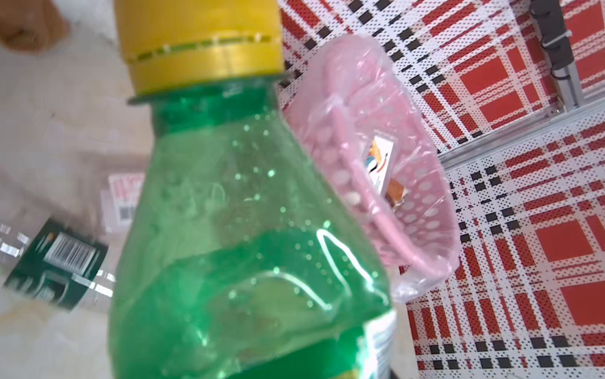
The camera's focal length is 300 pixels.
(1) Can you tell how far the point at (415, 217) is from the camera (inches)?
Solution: 17.3 inches
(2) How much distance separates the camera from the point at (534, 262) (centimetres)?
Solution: 69.2 centimetres
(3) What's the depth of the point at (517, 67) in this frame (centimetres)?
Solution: 64.9 centimetres
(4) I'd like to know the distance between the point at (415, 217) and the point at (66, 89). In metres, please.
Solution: 0.471 metres
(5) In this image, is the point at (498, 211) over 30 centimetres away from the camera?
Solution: yes
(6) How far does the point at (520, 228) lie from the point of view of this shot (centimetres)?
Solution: 73.0 centimetres
